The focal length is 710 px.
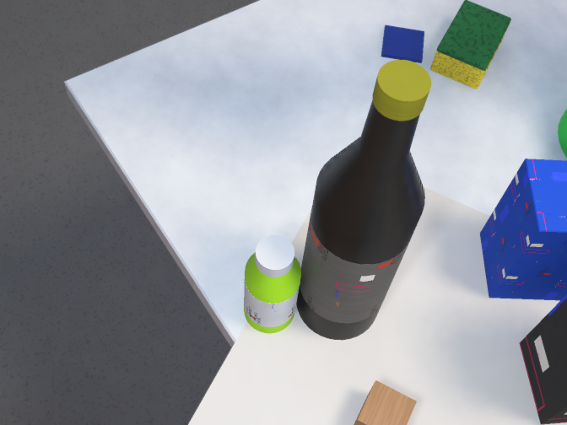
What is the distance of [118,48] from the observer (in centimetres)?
187.5

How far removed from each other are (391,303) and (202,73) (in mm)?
327

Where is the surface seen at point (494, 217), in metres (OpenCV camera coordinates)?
(0.195, 0.004, 0.653)

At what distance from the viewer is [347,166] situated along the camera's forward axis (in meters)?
0.453

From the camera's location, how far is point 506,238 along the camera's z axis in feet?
2.025

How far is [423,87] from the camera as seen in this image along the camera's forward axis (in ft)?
1.271

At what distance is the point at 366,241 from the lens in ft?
1.545

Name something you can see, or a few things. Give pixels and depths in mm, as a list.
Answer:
- tile [402,44]: 811 mm
- bottle [364,211]: 456 mm
- box [552,228]: 549 mm

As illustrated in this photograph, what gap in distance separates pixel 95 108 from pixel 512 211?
0.430m

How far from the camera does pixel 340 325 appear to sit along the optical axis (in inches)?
23.60

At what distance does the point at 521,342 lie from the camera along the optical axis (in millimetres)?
630

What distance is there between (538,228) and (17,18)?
1720mm

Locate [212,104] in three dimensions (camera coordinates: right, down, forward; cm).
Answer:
(-7.6, -11.5, 75.7)

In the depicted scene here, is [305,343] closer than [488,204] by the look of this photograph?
Yes

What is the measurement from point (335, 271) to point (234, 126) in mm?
275

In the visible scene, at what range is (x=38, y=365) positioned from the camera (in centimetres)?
143.3

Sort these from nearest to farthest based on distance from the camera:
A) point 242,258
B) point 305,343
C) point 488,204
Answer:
1. point 305,343
2. point 242,258
3. point 488,204

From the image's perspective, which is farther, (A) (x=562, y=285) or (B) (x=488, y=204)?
(B) (x=488, y=204)
